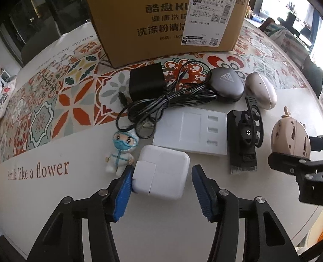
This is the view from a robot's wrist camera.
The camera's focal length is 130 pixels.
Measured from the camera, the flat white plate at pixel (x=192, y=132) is 0.13 m away.
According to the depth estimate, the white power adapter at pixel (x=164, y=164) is 0.10 m from the camera.
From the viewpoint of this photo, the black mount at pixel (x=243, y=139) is 0.11 m away.
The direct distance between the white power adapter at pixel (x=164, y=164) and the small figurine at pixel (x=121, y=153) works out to 0.04 m.
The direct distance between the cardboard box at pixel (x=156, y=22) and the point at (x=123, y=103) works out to 0.12 m.
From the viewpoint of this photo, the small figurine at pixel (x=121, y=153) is 0.12 m away.
